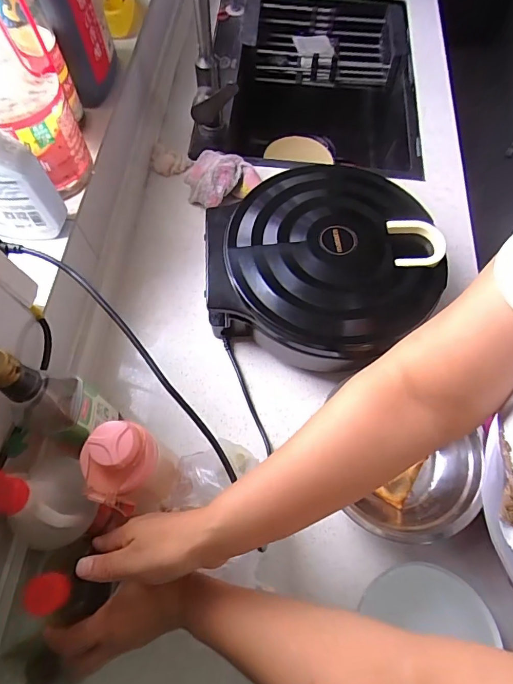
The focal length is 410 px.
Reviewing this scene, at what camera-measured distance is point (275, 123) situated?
1.17m

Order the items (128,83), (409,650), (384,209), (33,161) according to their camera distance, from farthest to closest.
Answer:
1. (128,83)
2. (384,209)
3. (33,161)
4. (409,650)

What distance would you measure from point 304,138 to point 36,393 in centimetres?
87.2

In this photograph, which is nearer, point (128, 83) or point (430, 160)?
point (128, 83)

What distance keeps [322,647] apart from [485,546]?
0.34 meters

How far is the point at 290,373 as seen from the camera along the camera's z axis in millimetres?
613

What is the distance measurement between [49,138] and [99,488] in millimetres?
401

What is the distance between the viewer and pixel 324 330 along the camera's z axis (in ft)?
1.69

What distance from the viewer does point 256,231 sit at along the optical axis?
59.2 cm

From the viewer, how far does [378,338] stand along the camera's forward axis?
50.8 centimetres

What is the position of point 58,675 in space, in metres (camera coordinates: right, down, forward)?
(-0.187, 0.316, 0.390)

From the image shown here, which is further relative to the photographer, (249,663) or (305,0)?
(305,0)

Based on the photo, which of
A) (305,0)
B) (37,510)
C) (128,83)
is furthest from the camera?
(305,0)

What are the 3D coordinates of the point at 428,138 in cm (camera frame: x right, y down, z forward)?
(35.0, -41.5, 83.4)

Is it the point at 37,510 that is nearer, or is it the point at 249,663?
the point at 249,663

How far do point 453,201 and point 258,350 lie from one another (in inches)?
18.76

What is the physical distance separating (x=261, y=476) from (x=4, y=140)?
0.43 metres

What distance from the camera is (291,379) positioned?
610 mm

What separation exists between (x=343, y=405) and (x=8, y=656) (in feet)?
1.24

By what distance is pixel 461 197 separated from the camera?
30.02 inches

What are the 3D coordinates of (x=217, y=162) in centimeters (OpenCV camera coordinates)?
(-6.6, -30.7, 70.7)

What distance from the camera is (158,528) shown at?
0.34m

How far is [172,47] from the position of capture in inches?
32.33
